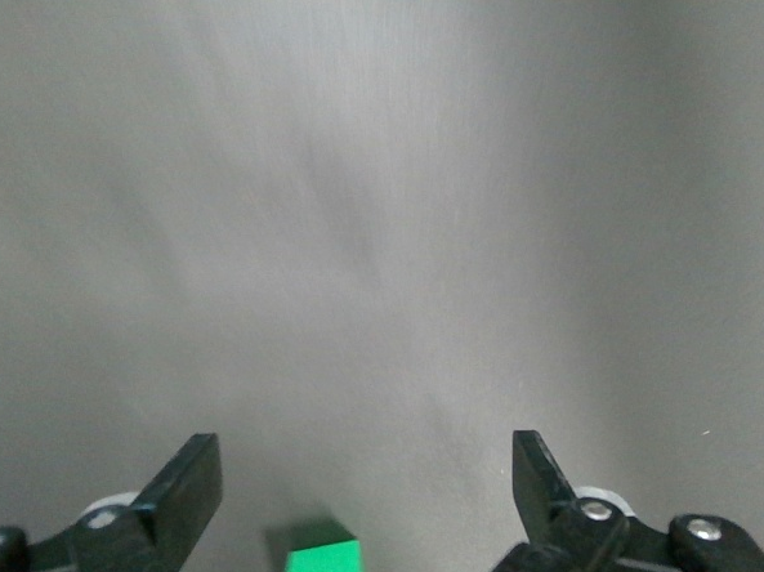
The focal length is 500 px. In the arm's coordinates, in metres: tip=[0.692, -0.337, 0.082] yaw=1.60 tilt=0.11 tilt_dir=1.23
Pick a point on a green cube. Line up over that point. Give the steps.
Green cube: pixel (321, 559)
Where the gripper would land: (362, 379)
Error right in the image ≈ -0.024 m
Error up in the image ≈ -0.091 m
Image right, in the arm's axes = (cos(yaw), sin(yaw)) = (cos(1.60), sin(1.60)) = (-0.029, 1.000)
Image up, in the arm's axes = (-sin(yaw), cos(yaw)) = (-1.000, -0.029)
Move = error right × image right + error up × image up = -0.024 × (-0.029, 1.000) + (-0.091) × (-1.000, -0.029) = (0.092, -0.021) m
Goal = tip + move = (0.692, -0.337) + (0.092, -0.021) = (0.784, -0.358) m
Distance to move = √(0.092² + (-0.021)²) = 0.094 m
Lined up to begin with (within 0.02 m)? 0.094 ≥ 0.02, so no
